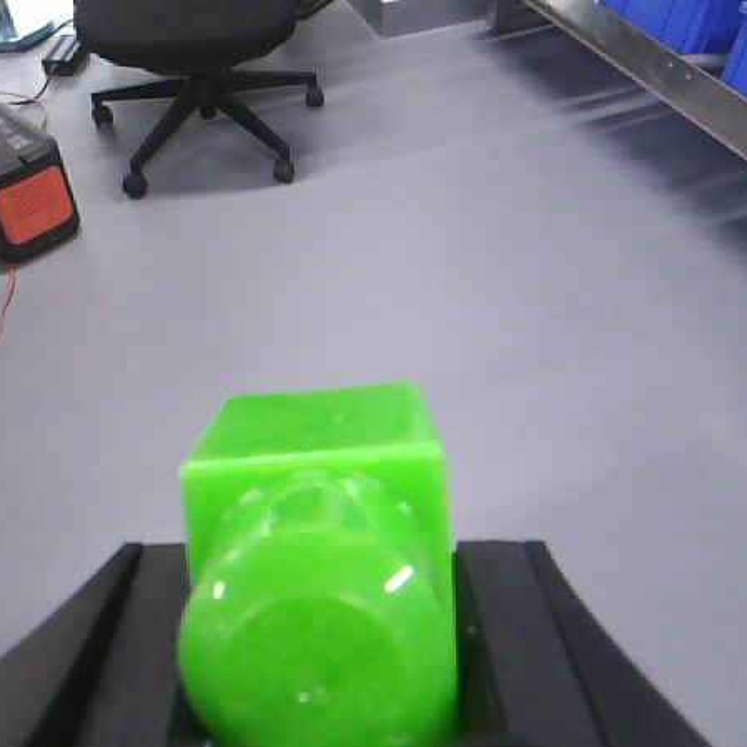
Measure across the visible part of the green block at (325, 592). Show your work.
Actual size: about 2.9 cm
Opposite edges: (191, 598), (452, 588)
Size in the image = sqrt((452 - 191)^2 + (598 - 588)^2) = 261 px
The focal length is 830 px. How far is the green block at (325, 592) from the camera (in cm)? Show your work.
Depth = focal length * actual size / size in the image = 830 * 2.9 / 261 = 9.2 cm
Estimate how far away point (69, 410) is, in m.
1.58
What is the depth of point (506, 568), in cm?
11.0
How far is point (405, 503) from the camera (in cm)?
10.2
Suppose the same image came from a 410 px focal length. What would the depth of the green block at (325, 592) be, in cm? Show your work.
Depth = focal length * actual size / size in the image = 410 * 2.9 / 261 = 4.6 cm
